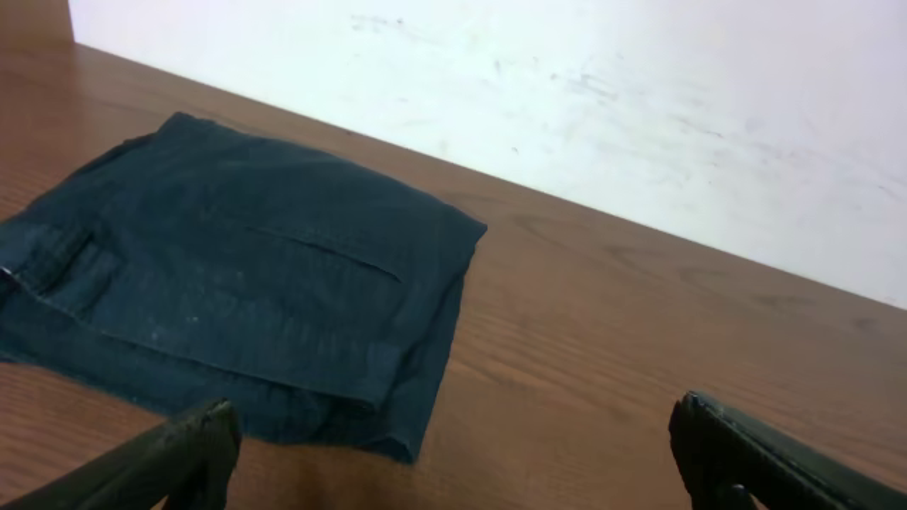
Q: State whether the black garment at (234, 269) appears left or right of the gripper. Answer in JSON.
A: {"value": "left"}
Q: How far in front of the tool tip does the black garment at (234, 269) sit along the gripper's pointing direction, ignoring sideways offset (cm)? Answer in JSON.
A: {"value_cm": 16.9}
